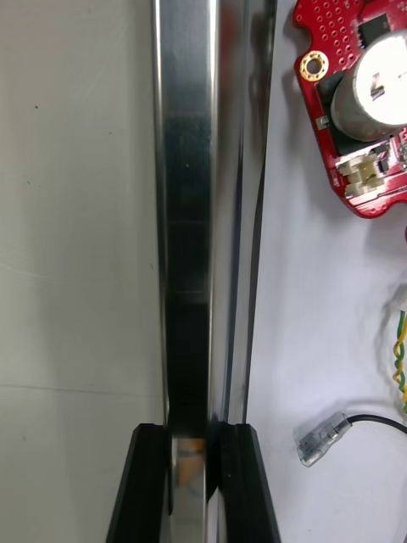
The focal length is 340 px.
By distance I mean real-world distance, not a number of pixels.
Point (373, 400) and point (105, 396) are 91 mm apart.
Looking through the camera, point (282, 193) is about 88 mm away.
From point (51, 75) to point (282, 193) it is 65 mm.
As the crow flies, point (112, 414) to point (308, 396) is 69 mm.
